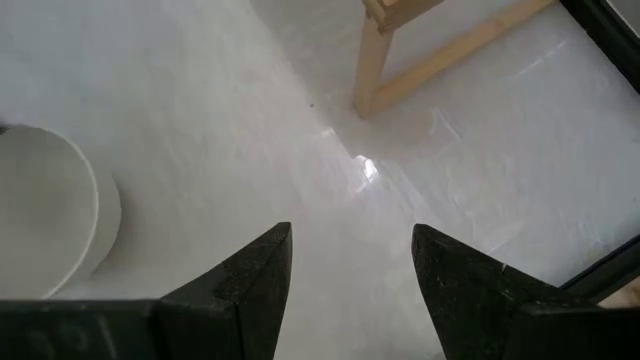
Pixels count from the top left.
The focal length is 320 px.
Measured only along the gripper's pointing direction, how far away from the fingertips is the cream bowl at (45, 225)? approximately 190 mm
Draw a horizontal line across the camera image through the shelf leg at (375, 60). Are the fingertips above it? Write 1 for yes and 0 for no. 0
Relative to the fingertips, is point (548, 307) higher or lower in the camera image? lower
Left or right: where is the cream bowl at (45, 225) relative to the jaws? left
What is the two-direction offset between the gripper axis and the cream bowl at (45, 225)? left: 291 mm / down: 97 mm
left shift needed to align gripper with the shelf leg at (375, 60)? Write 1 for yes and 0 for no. 0
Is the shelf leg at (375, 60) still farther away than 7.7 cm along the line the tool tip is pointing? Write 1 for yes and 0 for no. 1
